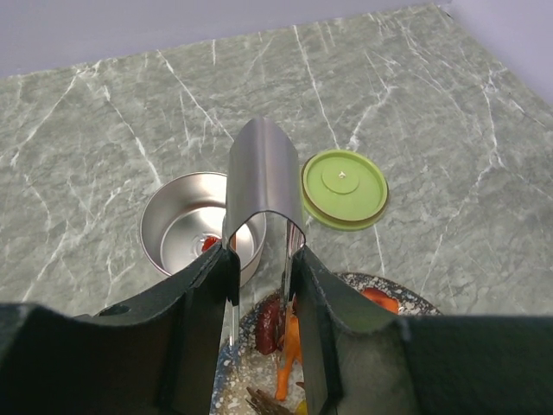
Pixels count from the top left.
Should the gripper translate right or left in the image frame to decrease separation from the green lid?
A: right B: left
A
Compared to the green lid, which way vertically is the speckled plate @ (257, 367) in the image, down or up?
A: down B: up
A
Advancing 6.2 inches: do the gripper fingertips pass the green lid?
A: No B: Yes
A
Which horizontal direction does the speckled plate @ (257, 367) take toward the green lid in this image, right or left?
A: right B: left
A
